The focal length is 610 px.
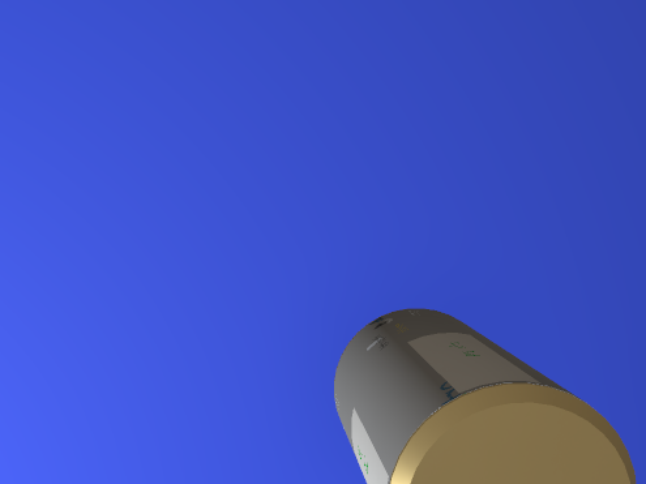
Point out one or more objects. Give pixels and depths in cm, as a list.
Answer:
- can (482, 442): 18.1 cm

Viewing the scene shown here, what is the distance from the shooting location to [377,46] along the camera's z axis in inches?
10.81

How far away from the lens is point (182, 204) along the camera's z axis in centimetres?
27.0

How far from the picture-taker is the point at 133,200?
266 mm

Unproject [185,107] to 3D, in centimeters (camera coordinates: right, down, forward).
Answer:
(-6.1, -5.9, 26.5)

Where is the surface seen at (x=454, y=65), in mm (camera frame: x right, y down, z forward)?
(57, -78, 280)

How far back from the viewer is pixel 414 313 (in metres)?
0.27

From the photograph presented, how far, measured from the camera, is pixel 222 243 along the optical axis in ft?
0.90

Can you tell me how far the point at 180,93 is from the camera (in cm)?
26.5

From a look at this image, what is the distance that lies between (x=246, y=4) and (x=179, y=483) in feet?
0.72

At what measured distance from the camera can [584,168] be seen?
29.3 centimetres

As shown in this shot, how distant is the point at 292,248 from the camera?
27.9 centimetres

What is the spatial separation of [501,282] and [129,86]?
19.0 centimetres
